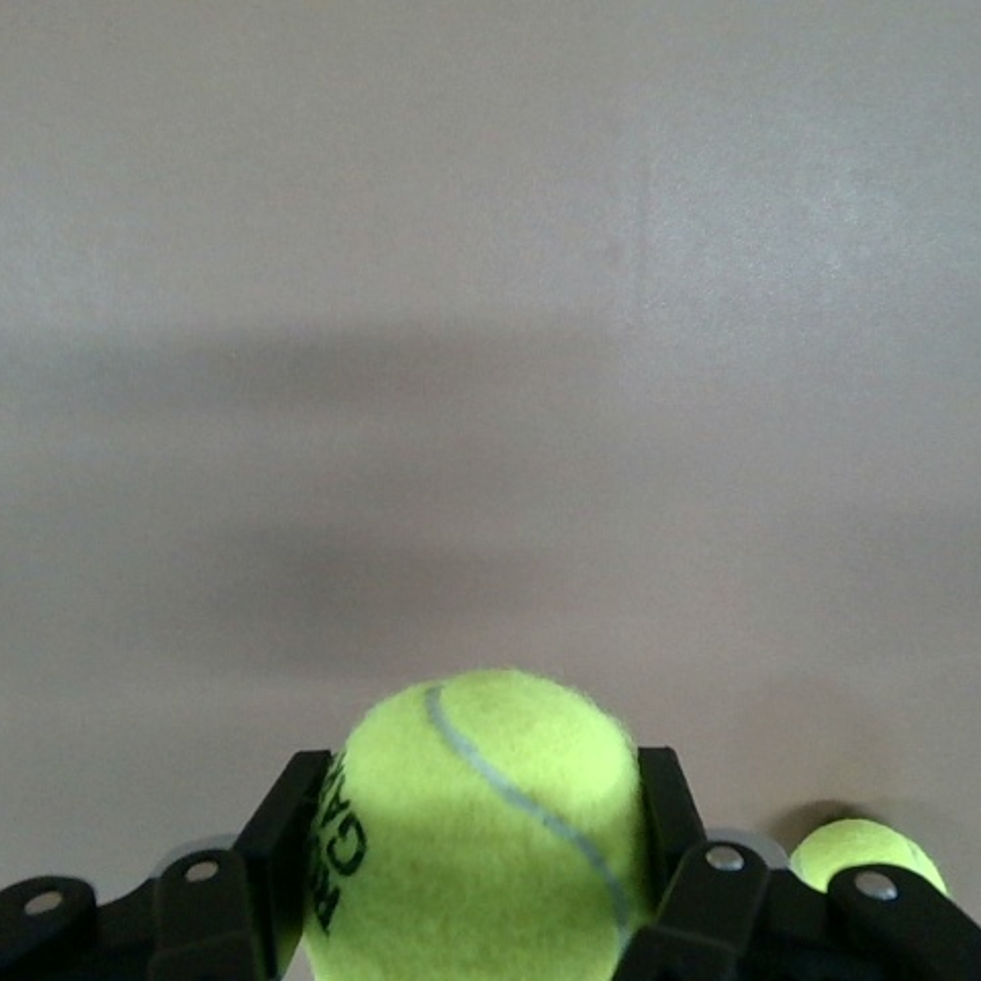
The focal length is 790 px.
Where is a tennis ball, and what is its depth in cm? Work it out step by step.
Location: (851, 843)
Endpoints: (794, 852), (928, 857)
Span in the image = sqrt((928 - 794)^2 + (857 - 852)^2) = 134 px
True span: about 6.2 cm
Distance from the camera = focal length * true span / span in the image = 790 * 6.2 / 134 = 36.6 cm
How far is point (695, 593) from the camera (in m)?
0.341
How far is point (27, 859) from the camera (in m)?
0.377
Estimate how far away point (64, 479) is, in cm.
33.0
